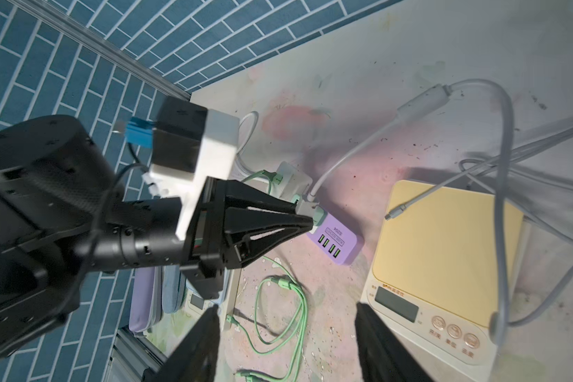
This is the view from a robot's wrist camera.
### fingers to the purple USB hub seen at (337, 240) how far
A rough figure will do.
approx. 261 mm

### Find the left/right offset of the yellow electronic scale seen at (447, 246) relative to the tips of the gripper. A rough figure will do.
183 mm right

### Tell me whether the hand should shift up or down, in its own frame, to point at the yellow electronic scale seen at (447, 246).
down

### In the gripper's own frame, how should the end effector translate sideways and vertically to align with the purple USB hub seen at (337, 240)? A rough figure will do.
79 mm right / 136 mm down

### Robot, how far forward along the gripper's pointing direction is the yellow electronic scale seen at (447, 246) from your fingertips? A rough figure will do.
approx. 142 mm

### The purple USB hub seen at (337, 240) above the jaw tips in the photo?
yes

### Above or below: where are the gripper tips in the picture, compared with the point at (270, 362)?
above

